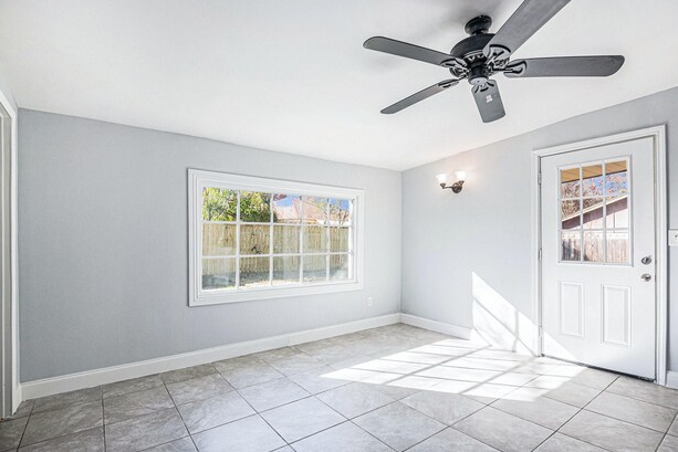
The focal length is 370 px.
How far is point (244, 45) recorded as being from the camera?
86.9 inches

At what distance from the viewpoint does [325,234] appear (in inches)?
181

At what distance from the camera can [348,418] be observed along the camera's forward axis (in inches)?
97.8

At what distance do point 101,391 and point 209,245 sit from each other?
4.85 ft

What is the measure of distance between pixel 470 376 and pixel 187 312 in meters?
2.65

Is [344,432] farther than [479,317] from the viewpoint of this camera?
No

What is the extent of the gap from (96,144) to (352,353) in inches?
120

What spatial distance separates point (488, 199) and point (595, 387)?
2.08 meters

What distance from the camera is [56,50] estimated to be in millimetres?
2115

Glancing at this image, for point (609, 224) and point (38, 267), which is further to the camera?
point (609, 224)

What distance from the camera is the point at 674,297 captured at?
305cm

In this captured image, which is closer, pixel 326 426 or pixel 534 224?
pixel 326 426

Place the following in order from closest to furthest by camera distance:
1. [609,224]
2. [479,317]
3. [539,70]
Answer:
[539,70]
[609,224]
[479,317]

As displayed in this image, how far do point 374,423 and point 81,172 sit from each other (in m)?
2.94

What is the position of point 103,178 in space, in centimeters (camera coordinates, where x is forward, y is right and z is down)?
(302, -195, -39)

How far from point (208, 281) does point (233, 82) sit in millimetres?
1956

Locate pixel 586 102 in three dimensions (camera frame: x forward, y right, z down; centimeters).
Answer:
(331, 222, -111)

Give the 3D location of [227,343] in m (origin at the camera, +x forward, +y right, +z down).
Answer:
(3.65, -1.12, 1.18)

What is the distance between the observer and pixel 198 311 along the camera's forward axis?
348 cm

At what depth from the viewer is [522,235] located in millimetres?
3932

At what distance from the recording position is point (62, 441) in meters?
2.20

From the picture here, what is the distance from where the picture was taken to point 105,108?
2.84 meters

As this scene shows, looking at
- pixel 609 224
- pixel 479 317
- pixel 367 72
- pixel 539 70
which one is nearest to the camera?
pixel 539 70
